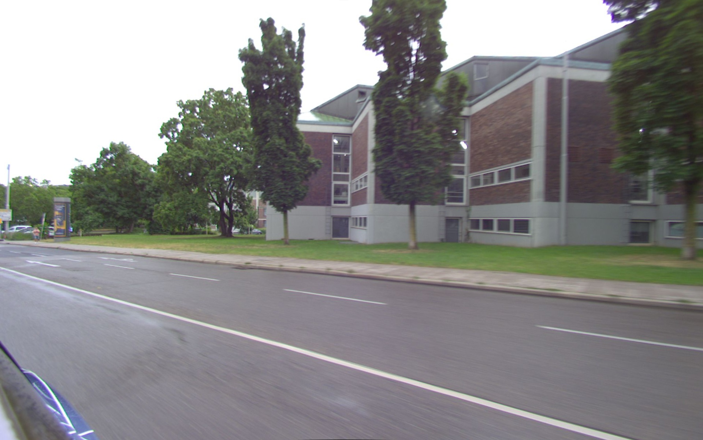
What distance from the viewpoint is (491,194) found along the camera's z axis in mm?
22526

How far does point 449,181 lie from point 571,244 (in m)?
6.99

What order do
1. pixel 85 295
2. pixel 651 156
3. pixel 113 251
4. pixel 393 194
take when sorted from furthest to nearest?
pixel 113 251 > pixel 393 194 > pixel 651 156 > pixel 85 295

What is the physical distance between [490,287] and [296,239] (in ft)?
74.3

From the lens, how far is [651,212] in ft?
63.3

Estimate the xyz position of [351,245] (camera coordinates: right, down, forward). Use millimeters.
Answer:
(393, 1860, 25728)

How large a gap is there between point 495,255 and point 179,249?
67.3 ft

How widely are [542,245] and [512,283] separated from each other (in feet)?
33.4

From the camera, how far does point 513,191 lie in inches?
799

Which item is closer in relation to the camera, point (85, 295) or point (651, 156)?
point (85, 295)

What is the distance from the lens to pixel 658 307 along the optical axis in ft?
24.0

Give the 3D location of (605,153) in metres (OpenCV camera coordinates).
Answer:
(13.47, -3.31, 18.97)

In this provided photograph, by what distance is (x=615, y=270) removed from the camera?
10866 mm

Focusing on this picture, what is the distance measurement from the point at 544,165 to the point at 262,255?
15017mm

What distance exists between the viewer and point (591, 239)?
738 inches

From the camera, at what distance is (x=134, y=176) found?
53.2 metres

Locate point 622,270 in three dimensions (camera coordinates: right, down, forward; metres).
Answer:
(8.17, 1.50, 10.78)

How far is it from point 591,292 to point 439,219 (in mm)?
16605

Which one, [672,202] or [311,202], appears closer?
[672,202]

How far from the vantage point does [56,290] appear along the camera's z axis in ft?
30.4

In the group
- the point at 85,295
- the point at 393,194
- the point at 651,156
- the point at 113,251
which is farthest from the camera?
the point at 113,251

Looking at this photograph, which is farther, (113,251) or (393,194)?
(113,251)

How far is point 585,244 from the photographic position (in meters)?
18.7
